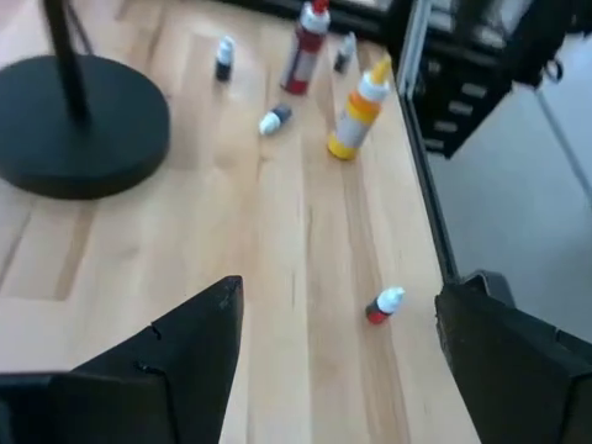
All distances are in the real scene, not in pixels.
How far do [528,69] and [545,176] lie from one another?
170.4cm

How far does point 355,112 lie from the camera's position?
39.3cm

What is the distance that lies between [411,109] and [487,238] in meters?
1.34

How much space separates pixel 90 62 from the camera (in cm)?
38.0

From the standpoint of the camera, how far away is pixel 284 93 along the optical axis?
1.562 feet

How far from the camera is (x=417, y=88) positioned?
2.176ft

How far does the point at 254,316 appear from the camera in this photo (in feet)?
1.04

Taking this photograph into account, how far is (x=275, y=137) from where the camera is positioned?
0.43 metres

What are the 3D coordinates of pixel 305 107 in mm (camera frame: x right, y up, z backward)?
(11, 135, -473)

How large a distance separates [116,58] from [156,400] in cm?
45.8

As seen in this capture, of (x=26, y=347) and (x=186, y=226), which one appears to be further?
(x=186, y=226)

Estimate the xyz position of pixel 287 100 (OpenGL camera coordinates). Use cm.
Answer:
(-0.9, 14.3, -47.1)

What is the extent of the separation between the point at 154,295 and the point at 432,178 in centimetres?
33.0

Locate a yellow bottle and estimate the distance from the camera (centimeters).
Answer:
(355, 112), 39.3 centimeters

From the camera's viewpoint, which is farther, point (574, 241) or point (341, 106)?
point (574, 241)

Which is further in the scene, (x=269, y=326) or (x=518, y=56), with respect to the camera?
(x=518, y=56)

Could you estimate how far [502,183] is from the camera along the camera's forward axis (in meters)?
1.92

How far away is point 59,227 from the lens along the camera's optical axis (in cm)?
31.3
